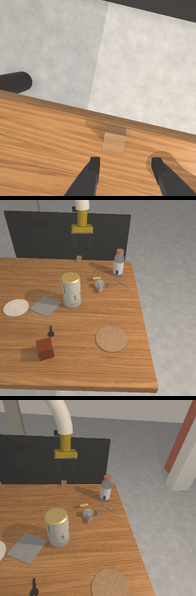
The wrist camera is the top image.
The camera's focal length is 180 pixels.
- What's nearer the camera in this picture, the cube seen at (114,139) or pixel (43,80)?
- Closer: the cube seen at (114,139)
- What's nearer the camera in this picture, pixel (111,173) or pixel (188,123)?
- Closer: pixel (111,173)
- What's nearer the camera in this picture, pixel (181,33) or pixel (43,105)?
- Closer: pixel (43,105)
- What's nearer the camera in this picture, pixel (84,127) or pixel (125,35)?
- Closer: pixel (84,127)
